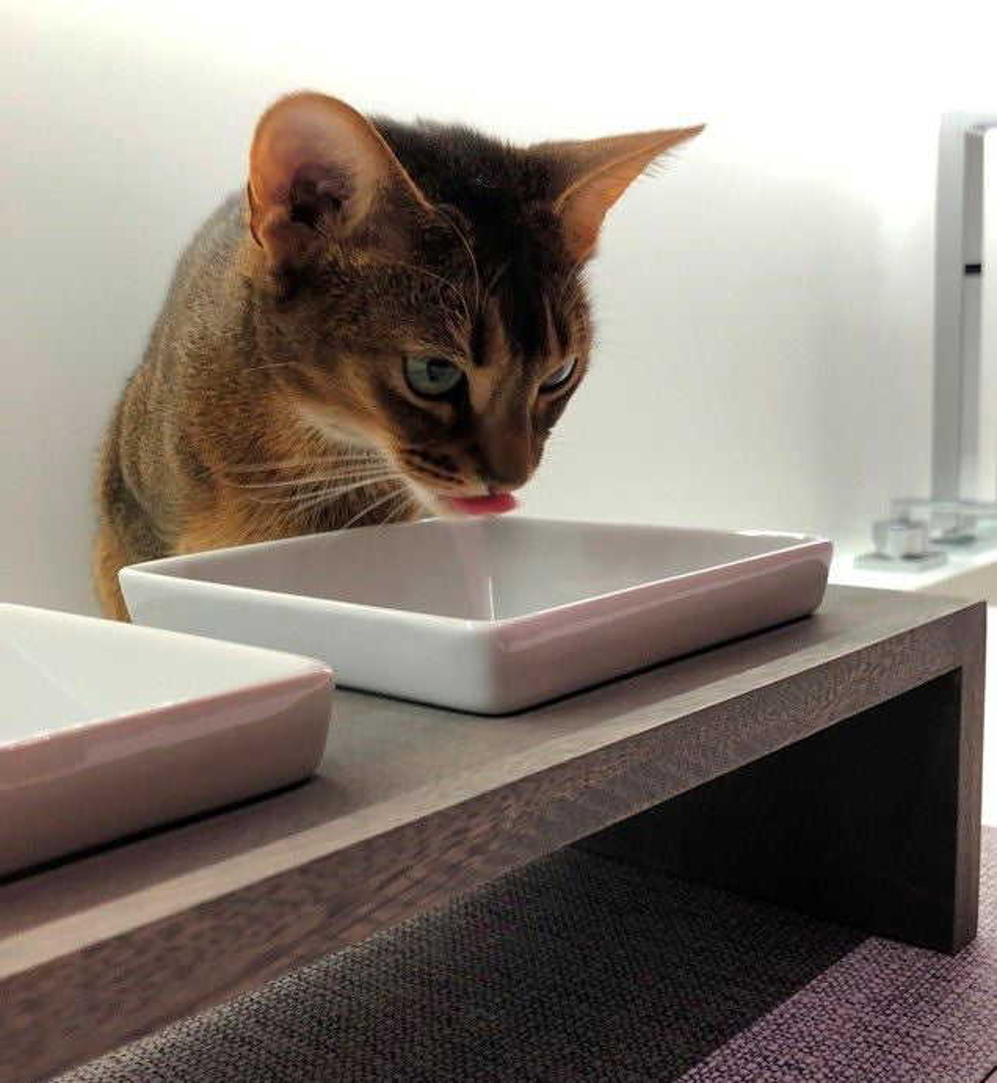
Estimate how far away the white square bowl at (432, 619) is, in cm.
28.0
